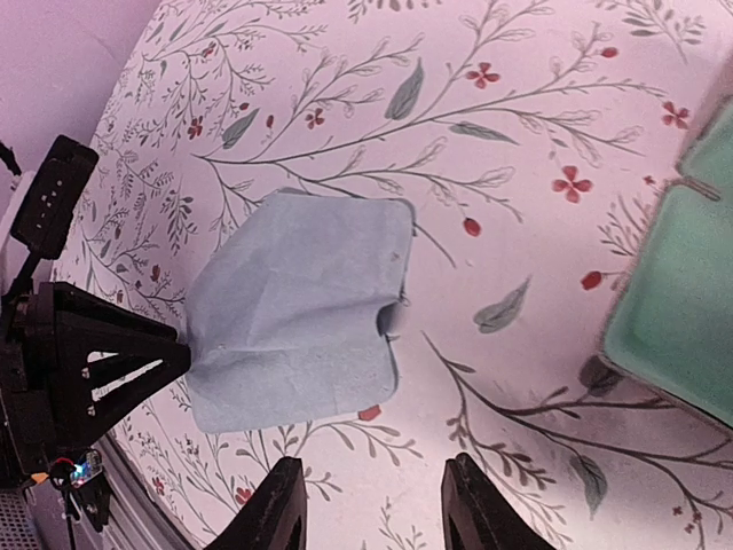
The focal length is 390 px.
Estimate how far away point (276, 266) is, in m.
0.187
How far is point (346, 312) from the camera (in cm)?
16.6
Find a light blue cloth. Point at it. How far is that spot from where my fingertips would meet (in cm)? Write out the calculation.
Where the fingertips would meet: pixel (373, 472), depth ≈ 9.3 cm
Light blue cloth: pixel (283, 306), depth ≈ 18.2 cm
Forward = object depth - fingertip depth = 18.2 - 9.3 = 8.9 cm
Right of the fingertips ≈ -4.2 cm
Down from the fingertips ≈ -3.6 cm
Straight-line distance = √(forward² + right² + down²) = √(8.9² + (-4.2)² + (-3.6)²) = 10.5 cm
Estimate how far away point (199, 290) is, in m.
0.214
